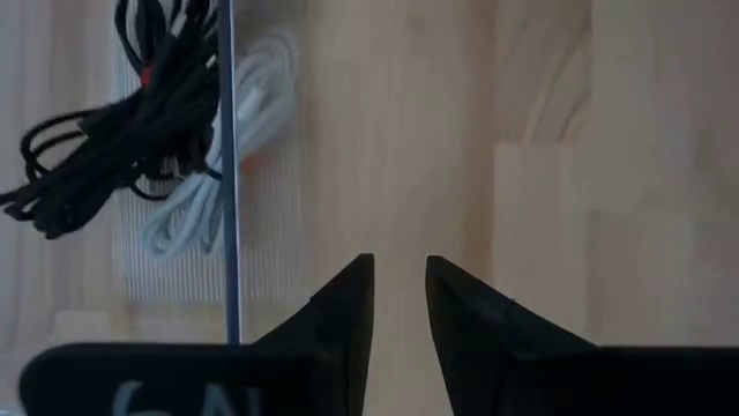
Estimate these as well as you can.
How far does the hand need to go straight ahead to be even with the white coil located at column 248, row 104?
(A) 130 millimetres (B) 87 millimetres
(A) 130 millimetres

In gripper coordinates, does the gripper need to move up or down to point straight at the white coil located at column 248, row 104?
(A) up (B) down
(A) up

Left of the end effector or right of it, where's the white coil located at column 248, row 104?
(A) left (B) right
(A) left

